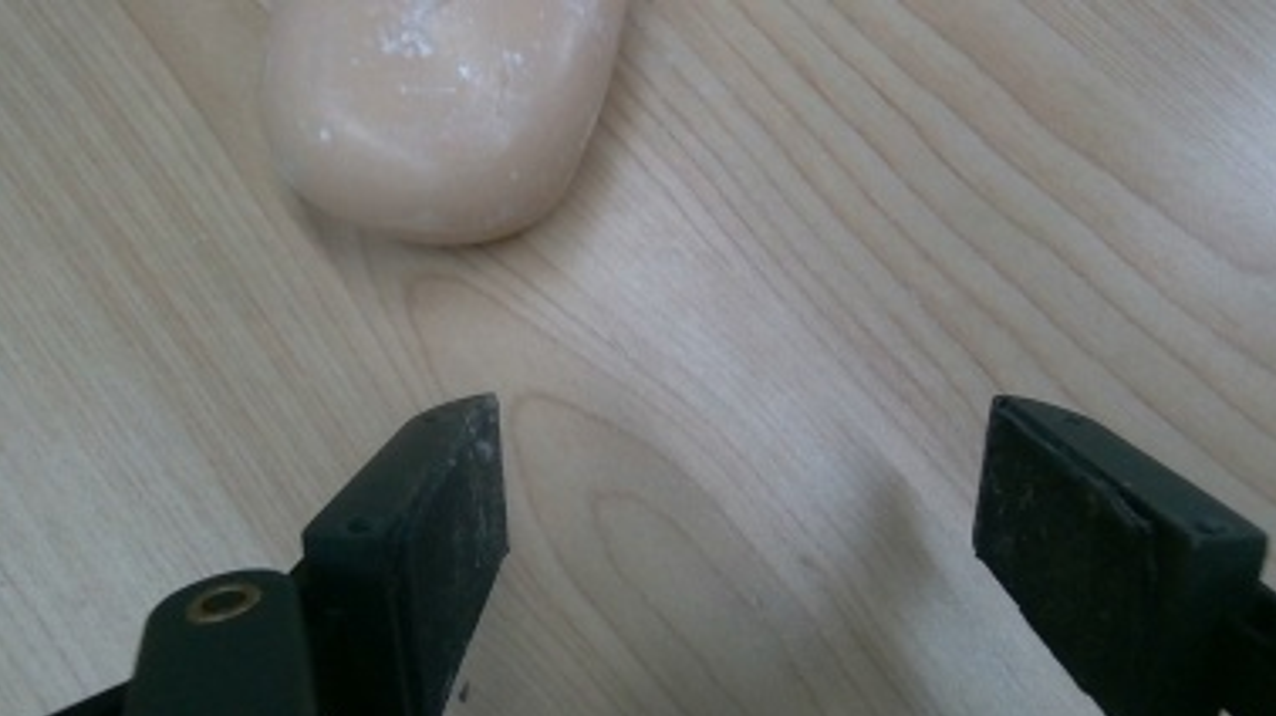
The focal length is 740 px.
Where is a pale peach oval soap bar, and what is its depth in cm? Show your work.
Position in the image: (433, 96)
Endpoints: (268, 121), (592, 121)
Apparent span = 592 - 268 = 324 px
True span ~ 5.1 cm
Depth = focal length * true span / apparent span = 740 * 5.1 / 324 = 11.6 cm
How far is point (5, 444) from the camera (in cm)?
12.1
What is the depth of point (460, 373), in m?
0.13
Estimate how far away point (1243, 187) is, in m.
0.14
